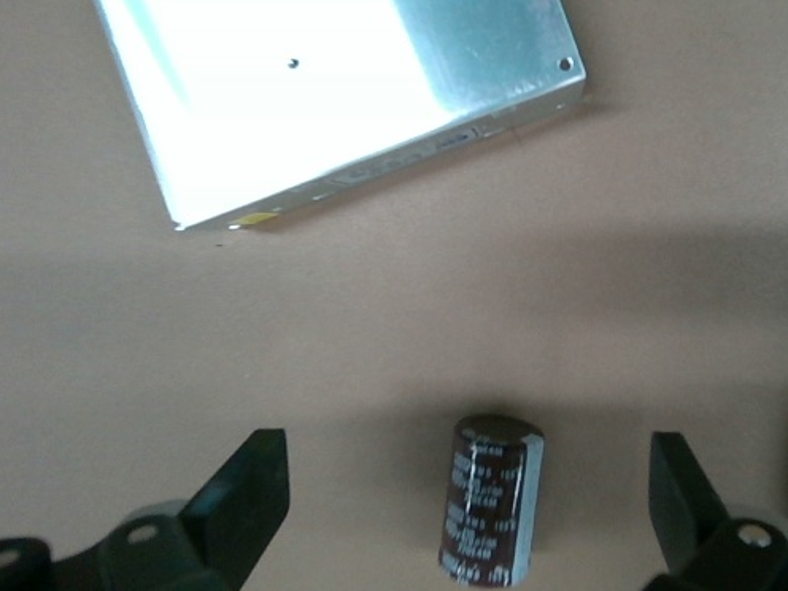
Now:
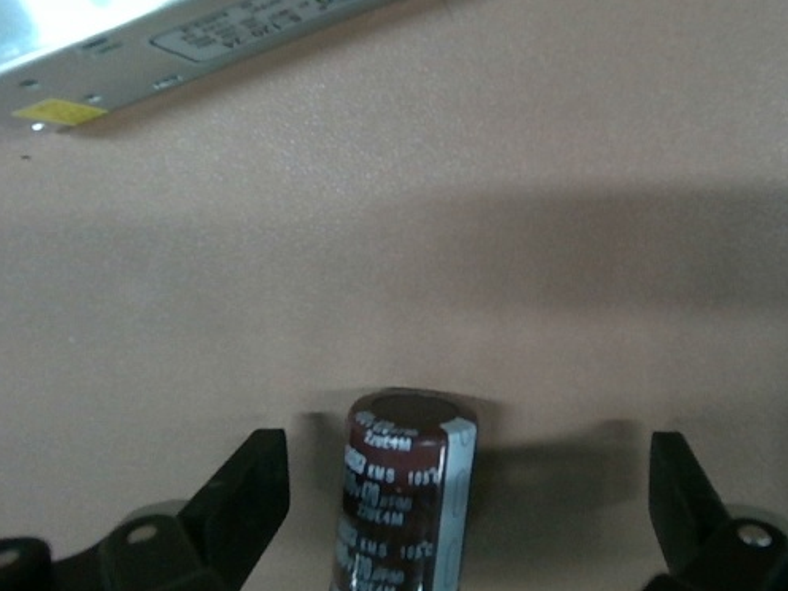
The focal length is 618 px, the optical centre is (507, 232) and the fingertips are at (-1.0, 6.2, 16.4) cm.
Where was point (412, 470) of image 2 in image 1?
[503, 469]
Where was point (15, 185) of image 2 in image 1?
[209, 262]
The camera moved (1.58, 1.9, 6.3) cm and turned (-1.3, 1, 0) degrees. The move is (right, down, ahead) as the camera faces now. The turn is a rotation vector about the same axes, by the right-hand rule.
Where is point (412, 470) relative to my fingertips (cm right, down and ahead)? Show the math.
In image 1: (503, 469)
Lens distortion: small
Without the rotation = (503, 469) rotated by (1.3, -1, 0) degrees = (492, 453)
Parallax in x = 492 - 412 = 80 px
Pixels from centre = 492 - 507 = -15 px
Depth = (focal length × move right - pixels from centre × move ahead) / parallax = (618 × 1.58 - (-15) × 6.3) / 80 = (976.44 - (-94.5)) / 80 = 1070.94 / 80 = 13.4 cm
Right of the camera = (x - centre x) × depth / focal length = (412 - 507) × 13.4 / 618 = -2.1 cm
Down from the camera = (y - centre y) × depth / focal length = (470 - 232) × 13.4 / 618 = 5.2 cm
Offset = (right, down, depth) - fingertips = (-2.1, 5.2, 13.4) - (-1.0, 6.2, 16.4) = (-1.1, -1.0, -3.0) cm
Between the fingers? maybe
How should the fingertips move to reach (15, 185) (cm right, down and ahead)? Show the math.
In image 1: (209, 262)
Lens distortion: small
Without the rotation = (209, 262) rotated by (1.3, -1, 0) degrees = (196, 248)
Parallax in x = 196 - 15 = 181 px
Pixels from centre = 196 - 507 = -311 px
Depth = (focal length × move right - pixels from centre × move ahead) / parallax = (618 × 1.58 - (-311) × 6.3) / 181 = (976.44 - (-1959.3)) / 181 = 2935.74 / 181 = 16.2 cm
Right of the camera ≈ -13.1 cm
Down from the camera ≈ -1.3 cm
Offset = (right, down, depth) - fingertips = (-13.1, -1.3, 16.2) - (-1.0, 6.2, 16.4) = (-12.1, -7.5, -0.2) cm
Between the fingers? no
